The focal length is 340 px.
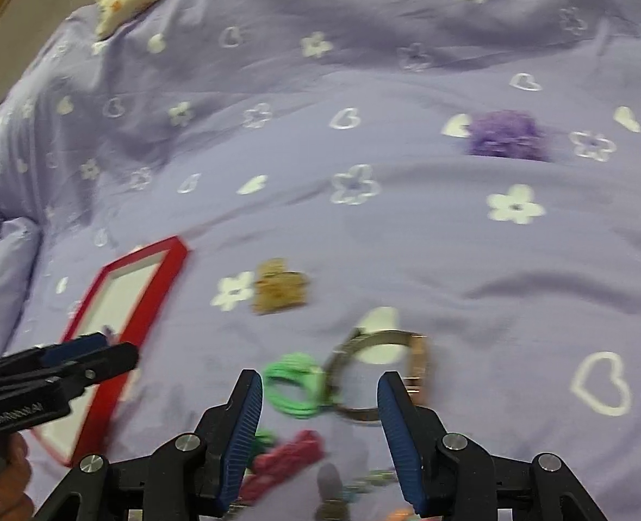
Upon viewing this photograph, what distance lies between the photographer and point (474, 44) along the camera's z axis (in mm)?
338

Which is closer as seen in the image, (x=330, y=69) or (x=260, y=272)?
(x=260, y=272)

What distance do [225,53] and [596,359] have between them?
58.5 centimetres

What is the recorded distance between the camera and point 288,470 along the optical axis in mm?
157

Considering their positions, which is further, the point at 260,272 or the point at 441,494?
the point at 260,272

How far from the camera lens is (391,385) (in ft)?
0.339

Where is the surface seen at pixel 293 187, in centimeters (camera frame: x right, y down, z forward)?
(-2.8, -7.7, 34.7)

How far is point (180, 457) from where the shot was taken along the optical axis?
0.065 meters

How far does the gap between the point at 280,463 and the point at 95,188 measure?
63.6cm

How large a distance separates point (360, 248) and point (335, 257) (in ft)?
0.069

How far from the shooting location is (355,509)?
0.430ft

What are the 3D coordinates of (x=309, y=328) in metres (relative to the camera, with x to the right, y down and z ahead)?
(-0.008, 0.047, 0.228)

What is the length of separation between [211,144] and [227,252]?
9.78 inches

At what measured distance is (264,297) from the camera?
0.811 feet

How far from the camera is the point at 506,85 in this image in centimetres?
32.9

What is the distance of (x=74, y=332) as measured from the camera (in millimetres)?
395

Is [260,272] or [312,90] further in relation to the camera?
[312,90]

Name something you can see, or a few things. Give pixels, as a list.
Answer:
- watch (378, 376)
